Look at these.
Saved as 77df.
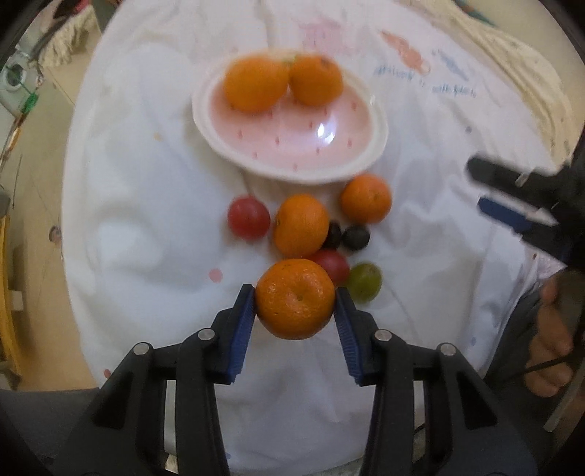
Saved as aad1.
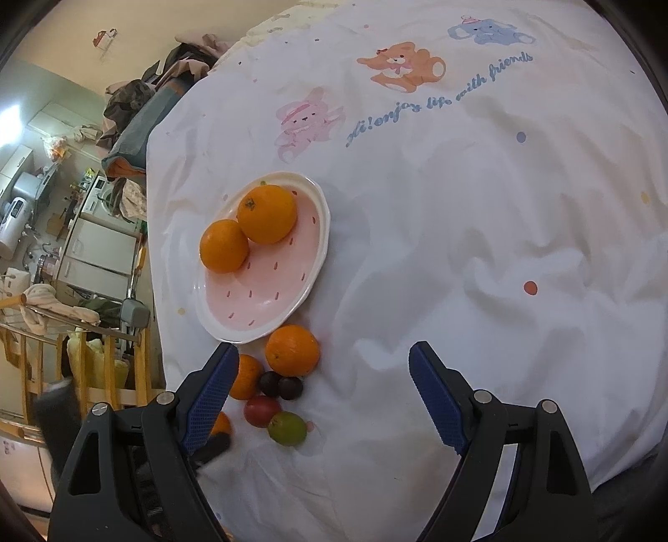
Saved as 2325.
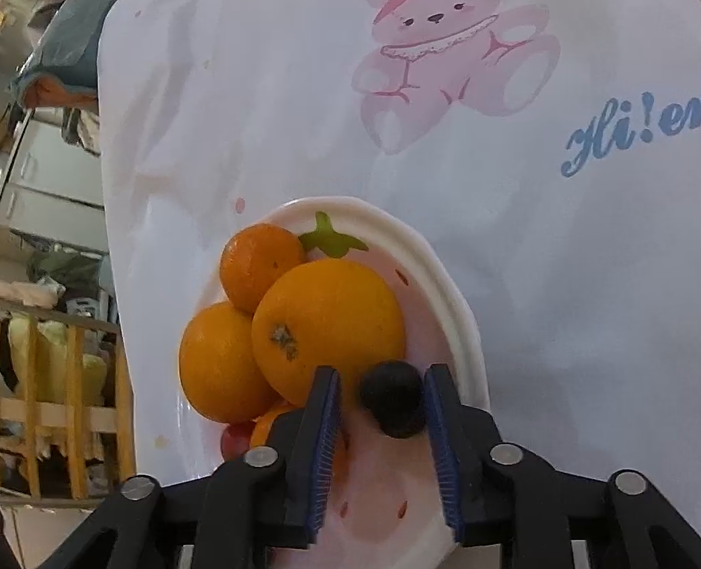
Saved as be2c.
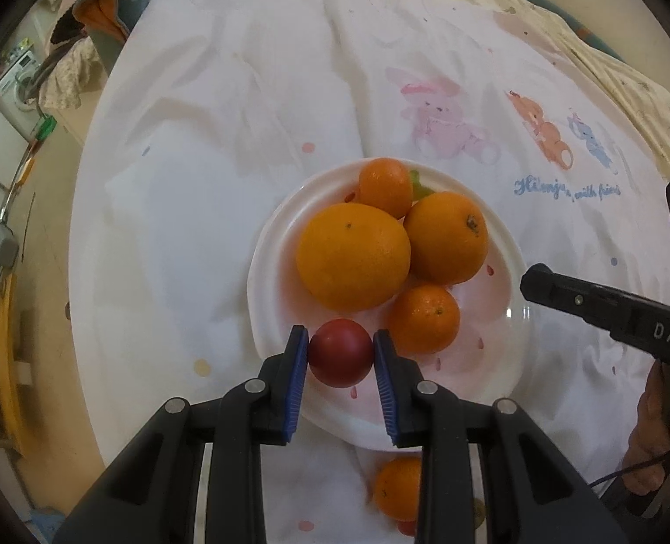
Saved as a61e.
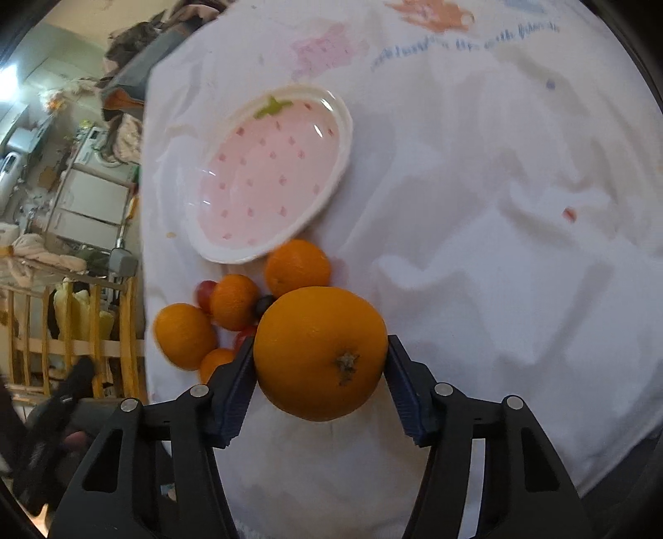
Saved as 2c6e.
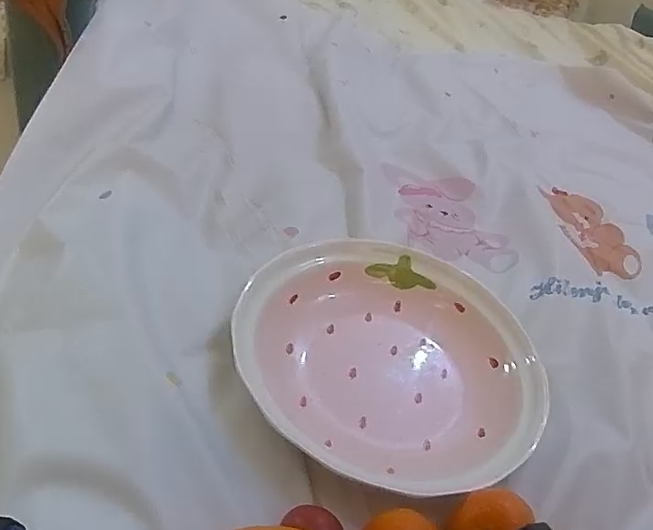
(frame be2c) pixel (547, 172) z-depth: 8.3 inches.
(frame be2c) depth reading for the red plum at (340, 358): 4.3 inches.
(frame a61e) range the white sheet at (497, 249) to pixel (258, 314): 6.6 inches.
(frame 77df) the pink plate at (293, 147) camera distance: 8.1 inches.
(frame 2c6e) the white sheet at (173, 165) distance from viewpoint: 17.6 inches.
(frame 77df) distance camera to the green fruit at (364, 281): 6.3 inches.
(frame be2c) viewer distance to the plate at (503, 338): 6.5 inches.
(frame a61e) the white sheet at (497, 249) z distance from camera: 4.8 inches.
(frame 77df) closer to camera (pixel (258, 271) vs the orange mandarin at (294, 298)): The orange mandarin at (294, 298).
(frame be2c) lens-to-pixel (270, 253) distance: 6.2 inches.
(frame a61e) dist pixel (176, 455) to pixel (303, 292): 3.1 inches.
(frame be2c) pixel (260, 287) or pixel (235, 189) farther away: Pixel (235, 189).
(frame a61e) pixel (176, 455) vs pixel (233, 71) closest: Pixel (176, 455).
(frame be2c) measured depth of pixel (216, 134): 7.6 inches.
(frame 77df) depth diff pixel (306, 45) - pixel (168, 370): 7.3 inches.
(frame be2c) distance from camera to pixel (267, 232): 6.3 inches.
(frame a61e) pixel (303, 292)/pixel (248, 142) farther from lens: Pixel (248, 142).
